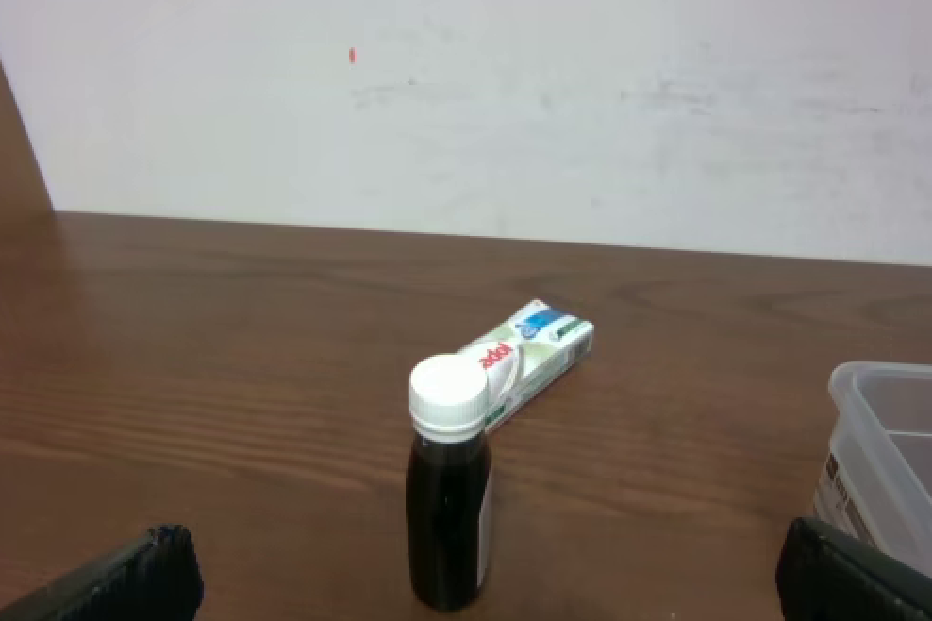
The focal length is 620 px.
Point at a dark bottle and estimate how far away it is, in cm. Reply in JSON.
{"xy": [451, 453], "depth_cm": 23.4}
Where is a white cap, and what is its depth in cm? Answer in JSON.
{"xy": [451, 397], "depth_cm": 22.6}
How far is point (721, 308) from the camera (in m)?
0.505
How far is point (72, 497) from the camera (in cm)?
32.2
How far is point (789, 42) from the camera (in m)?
0.497
